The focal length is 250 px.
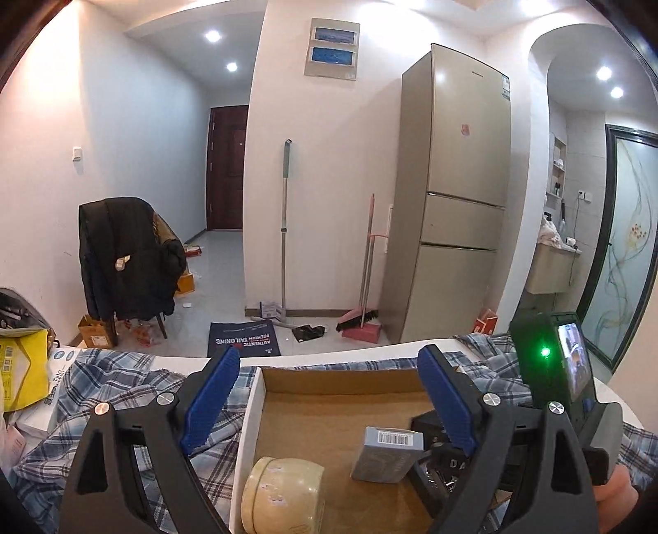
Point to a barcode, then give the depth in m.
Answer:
[395, 438], 0.158 m

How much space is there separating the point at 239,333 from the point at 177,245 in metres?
0.673

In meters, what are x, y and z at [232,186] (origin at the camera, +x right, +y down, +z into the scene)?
(-1.580, -1.484, 3.732)

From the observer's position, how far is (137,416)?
5.8cm

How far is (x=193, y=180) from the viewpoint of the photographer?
319.0cm

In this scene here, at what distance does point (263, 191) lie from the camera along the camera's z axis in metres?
1.431

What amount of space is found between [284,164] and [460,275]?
117.6 cm

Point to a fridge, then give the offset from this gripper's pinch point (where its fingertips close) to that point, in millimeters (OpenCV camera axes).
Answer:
(457,205), offset (625, -387, 953)

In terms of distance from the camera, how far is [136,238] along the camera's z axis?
3.202 ft

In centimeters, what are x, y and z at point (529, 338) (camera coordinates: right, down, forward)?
(11.1, 3.4, 10.4)

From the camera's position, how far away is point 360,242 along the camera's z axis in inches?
63.22

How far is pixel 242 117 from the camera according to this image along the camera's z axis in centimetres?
330.5

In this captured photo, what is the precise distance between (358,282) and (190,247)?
7.723 feet

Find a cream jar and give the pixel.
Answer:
(284, 493)

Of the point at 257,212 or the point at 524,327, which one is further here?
the point at 257,212

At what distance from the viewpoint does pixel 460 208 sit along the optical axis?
1092 millimetres

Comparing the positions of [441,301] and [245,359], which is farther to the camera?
[441,301]

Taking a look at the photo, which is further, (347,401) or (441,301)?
(441,301)

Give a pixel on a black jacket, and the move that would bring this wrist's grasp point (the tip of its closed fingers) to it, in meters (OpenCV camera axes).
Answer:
[127,263], offset (-0.992, -0.103, 0.824)

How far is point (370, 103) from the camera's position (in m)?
1.278

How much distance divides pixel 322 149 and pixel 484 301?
1.499 m
